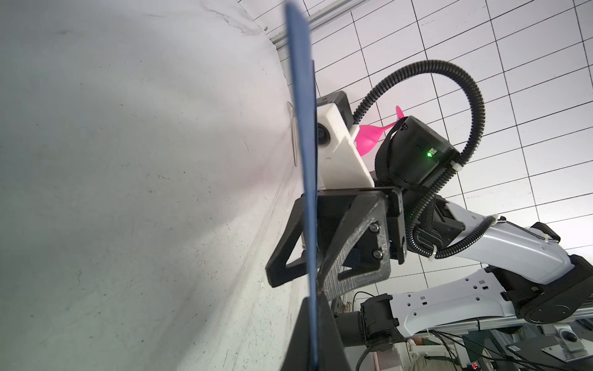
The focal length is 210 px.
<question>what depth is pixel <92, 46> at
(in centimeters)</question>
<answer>16.5</answer>
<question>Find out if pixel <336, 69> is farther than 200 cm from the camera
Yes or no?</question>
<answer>no</answer>
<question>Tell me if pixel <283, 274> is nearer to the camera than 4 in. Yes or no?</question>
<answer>no</answer>
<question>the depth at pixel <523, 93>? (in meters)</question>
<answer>0.573</answer>
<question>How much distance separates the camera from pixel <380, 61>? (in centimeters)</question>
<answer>66.0</answer>
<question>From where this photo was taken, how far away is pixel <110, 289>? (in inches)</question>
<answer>5.3</answer>
